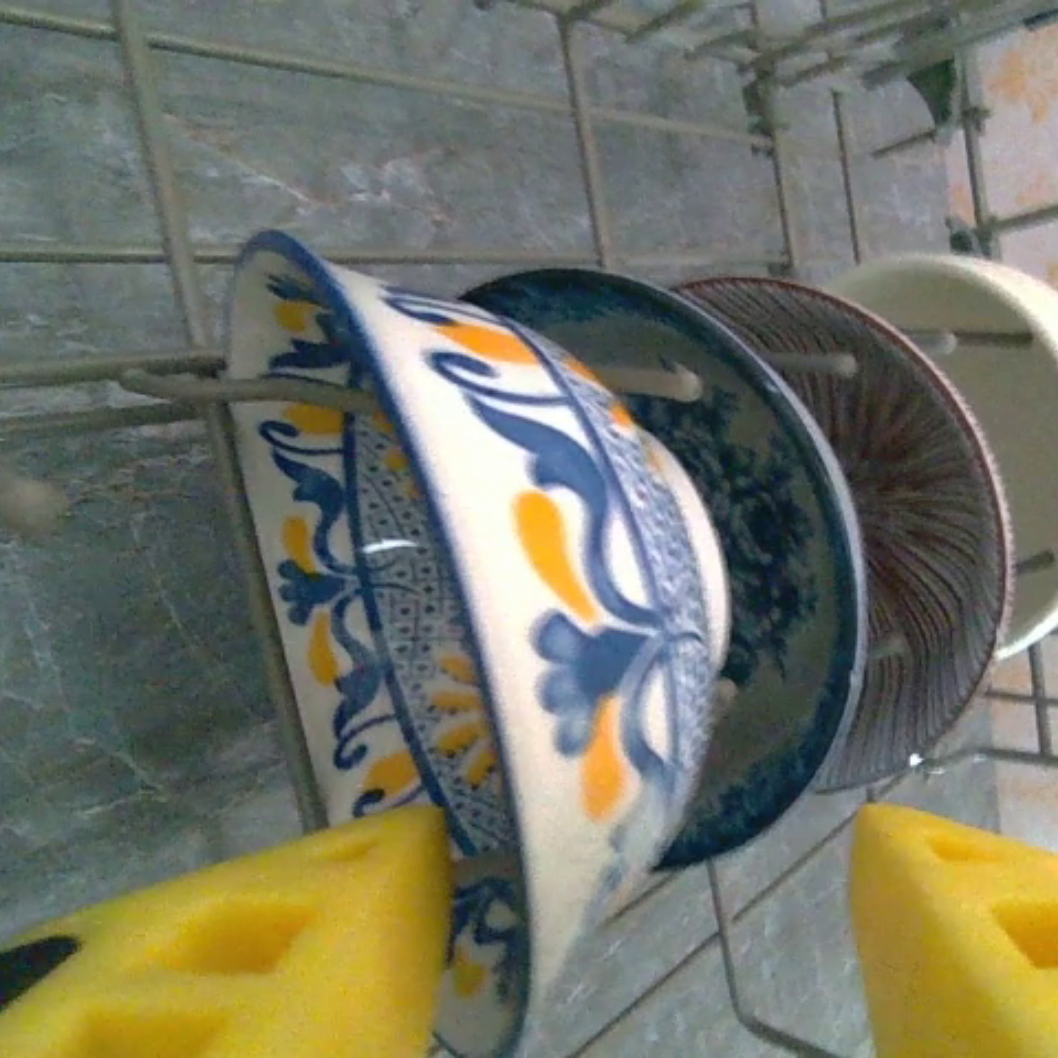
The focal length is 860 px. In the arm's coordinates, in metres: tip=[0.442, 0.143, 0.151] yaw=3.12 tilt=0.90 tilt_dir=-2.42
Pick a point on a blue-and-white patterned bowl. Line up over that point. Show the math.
Blue-and-white patterned bowl: pixel (499, 616)
Going straight down, the gripper lands at: (622, 837)
Error right in the image ~ -0.021 m
Error up in the image ~ 0.025 m
Image right, in the arm's axes = (cos(yaw), sin(yaw)) = (cos(3.12), sin(3.12)) = (-1.000, 0.022)
Image up, in the arm's axes = (-sin(yaw), cos(yaw)) = (-0.022, -1.000)
Move = error right * image right + error up * image up = -0.021 * (-1.000, 0.022) + 0.025 * (-0.022, -1.000) = (0.020, -0.025) m
Target = tip + move = (0.442, 0.143) + (0.020, -0.025) = (0.462, 0.118) m
Distance to move = sqrt(0.020**2 + (-0.025)**2) = 0.032 m
Lined up to begin with (within 0.02 m)? 0.032 >= 0.02, so no
